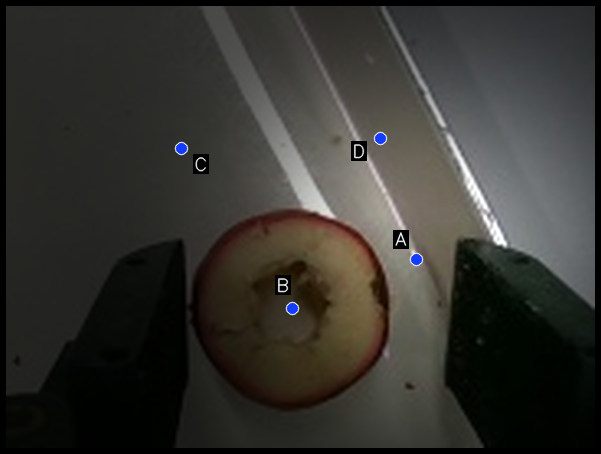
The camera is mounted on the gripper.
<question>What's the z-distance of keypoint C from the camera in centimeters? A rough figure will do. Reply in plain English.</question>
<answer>From the viewpoint of this photo, keypoint C is 12 centimeters away.</answer>
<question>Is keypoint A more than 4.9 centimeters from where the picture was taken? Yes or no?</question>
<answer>Yes</answer>
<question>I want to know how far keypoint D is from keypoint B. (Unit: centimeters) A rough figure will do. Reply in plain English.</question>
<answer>The segment joining keypoint D and keypoint B has a length of 3 centimeters.</answer>
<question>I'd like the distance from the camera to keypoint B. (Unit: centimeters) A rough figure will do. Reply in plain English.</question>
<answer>Seen from the camera, keypoint B lies at a depth of 11 centimeters.</answer>
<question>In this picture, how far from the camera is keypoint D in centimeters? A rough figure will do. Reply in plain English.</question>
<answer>The image puts keypoint D at a depth of 12 centimeters.</answer>
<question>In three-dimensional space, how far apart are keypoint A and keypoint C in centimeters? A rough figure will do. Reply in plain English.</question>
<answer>As the crow flies, keypoint A to keypoint C is 4 centimeters.</answer>
